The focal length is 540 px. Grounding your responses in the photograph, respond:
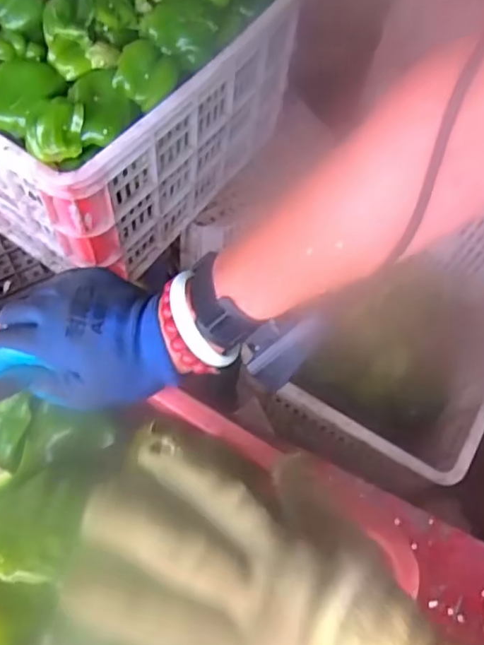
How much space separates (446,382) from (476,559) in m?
0.471

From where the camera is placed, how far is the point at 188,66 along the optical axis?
0.648 m

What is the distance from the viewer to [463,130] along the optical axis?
0.247m

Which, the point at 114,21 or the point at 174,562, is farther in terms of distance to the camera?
the point at 114,21

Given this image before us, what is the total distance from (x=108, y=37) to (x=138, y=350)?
470 mm

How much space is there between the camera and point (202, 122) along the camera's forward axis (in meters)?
0.723

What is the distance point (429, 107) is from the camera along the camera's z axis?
255mm

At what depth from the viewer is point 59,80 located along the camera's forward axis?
2.050 feet

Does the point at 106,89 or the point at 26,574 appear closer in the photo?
the point at 26,574

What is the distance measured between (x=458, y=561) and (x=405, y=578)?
1.095 ft

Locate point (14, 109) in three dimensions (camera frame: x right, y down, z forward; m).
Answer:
(-0.256, -0.240, 0.589)

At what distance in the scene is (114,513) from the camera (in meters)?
0.267

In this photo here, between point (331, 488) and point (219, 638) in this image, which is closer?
point (219, 638)

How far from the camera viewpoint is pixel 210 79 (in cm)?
66.6

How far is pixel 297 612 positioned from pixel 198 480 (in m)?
0.077

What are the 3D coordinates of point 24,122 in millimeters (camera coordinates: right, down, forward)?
(-249, -228, 598)

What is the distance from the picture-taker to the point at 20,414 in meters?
0.376

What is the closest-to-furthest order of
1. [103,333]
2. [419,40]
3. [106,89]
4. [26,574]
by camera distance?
[26,574] → [103,333] → [106,89] → [419,40]

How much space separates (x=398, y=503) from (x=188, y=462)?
0.447 metres

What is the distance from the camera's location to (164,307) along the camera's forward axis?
1.217ft

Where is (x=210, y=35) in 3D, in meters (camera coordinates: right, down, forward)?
(-0.040, -0.350, 0.649)

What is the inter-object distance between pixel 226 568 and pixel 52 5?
2.112 feet

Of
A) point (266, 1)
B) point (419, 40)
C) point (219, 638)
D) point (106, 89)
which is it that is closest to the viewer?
point (219, 638)
